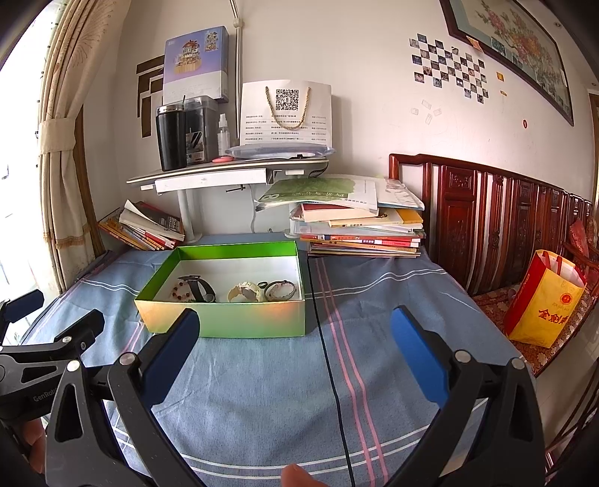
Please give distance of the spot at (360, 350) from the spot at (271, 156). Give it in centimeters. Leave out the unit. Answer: 39.8
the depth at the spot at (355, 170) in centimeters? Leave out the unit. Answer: 71.7
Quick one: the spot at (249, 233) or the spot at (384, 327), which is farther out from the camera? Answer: spot at (249, 233)
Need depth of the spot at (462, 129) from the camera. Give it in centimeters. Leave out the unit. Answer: 64.9
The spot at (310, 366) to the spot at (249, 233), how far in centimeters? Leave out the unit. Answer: 56.8
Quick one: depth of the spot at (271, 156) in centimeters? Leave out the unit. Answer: 45.4
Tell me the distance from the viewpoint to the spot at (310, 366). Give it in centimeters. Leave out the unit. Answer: 28.8
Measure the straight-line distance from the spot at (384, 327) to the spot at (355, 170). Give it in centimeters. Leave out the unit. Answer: 53.6
